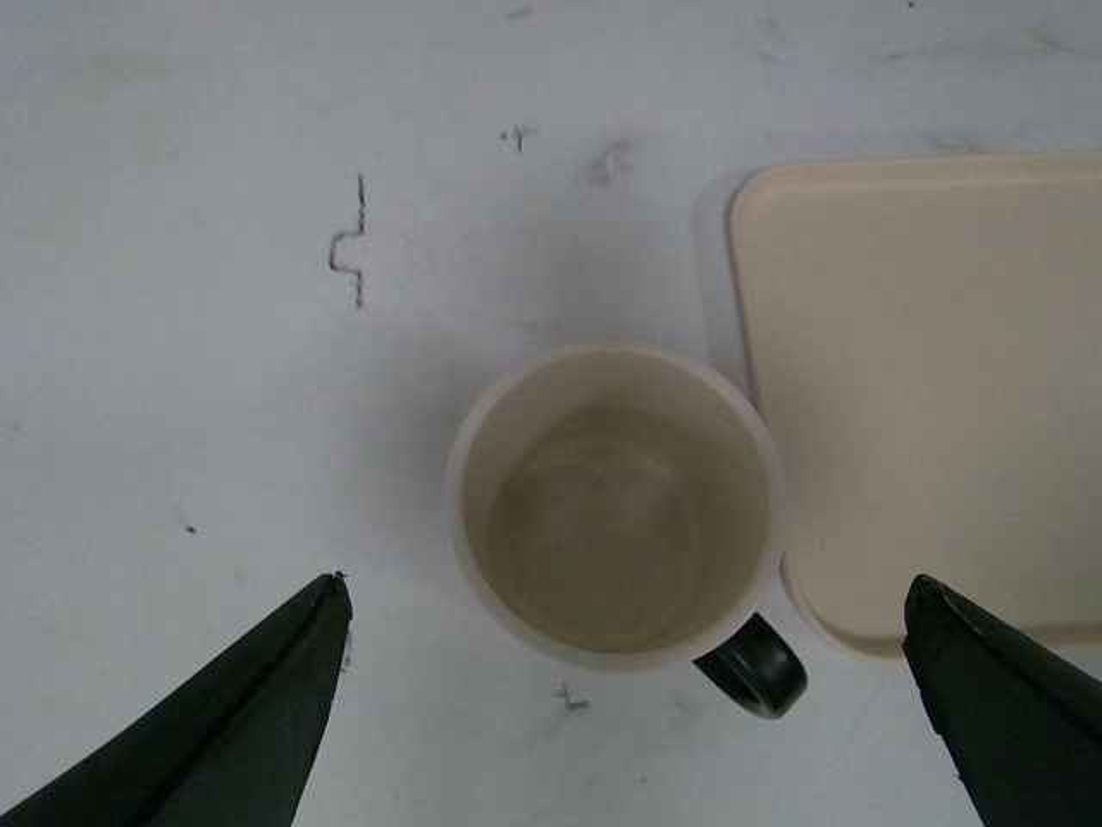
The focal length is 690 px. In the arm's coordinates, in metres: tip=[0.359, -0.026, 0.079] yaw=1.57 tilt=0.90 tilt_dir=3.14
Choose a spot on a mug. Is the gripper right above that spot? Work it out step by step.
Mug: at (617, 509)
Where the gripper would land: (557, 643)
Error right in the picture: about 0.023 m
Error up in the picture: about 0.052 m
Picture right, in the arm's axes = (cos(yaw), sin(yaw)) = (cos(1.57), sin(1.57)) = (0.001, 1.000)
Picture up, in the arm's axes = (-sin(yaw), cos(yaw)) = (-1.000, 0.001)
Move = error right * picture right + error up * picture up = 0.023 * (0.001, 1.000) + 0.052 * (-1.000, 0.001) = (-0.052, 0.023) m
Goal = tip + move = (0.359, -0.026) + (-0.052, 0.023) = (0.307, -0.003) m
Length of the move = sqrt((-0.052)^2 + 0.023^2) = 0.057 m
Lined up (within 0.02 m)? 0.057 >= 0.02, so no
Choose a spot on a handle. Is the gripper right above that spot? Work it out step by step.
Handle: at (755, 667)
Where the gripper would land: (557, 643)
Error right in the picture: about 0.054 m
Error up in the picture: about -0.010 m
Picture right, in the arm's axes = (cos(yaw), sin(yaw)) = (cos(1.57), sin(1.57)) = (0.001, 1.000)
Picture up, in the arm's axes = (-sin(yaw), cos(yaw)) = (-1.000, 0.001)
Move = error right * picture right + error up * picture up = 0.054 * (0.001, 1.000) + (-0.010) * (-1.000, 0.001) = (0.010, 0.054) m
Goal = tip + move = (0.359, -0.026) + (0.010, 0.054) = (0.369, 0.028) m
Length of the move = sqrt(0.010^2 + 0.054^2) = 0.055 m
Lined up (within 0.02 m)? 0.055 >= 0.02, so no
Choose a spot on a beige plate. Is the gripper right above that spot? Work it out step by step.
Beige plate: at (920, 293)
Where the gripper would land: (557, 643)
Error right in the picture: about 0.164 m
Error up in the picture: about 0.155 m
Picture right, in the arm's axes = (cos(yaw), sin(yaw)) = (cos(1.57), sin(1.57)) = (0.001, 1.000)
Picture up, in the arm's axes = (-sin(yaw), cos(yaw)) = (-1.000, 0.001)
Move = error right * picture right + error up * picture up = 0.164 * (0.001, 1.000) + 0.155 * (-1.000, 0.001) = (-0.155, 0.164) m
Goal = tip + move = (0.359, -0.026) + (-0.155, 0.164) = (0.204, 0.138) m
Length of the move = sqrt((-0.155)^2 + 0.164^2) = 0.226 m
Lined up (within 0.02 m)? 0.226 >= 0.02, so no
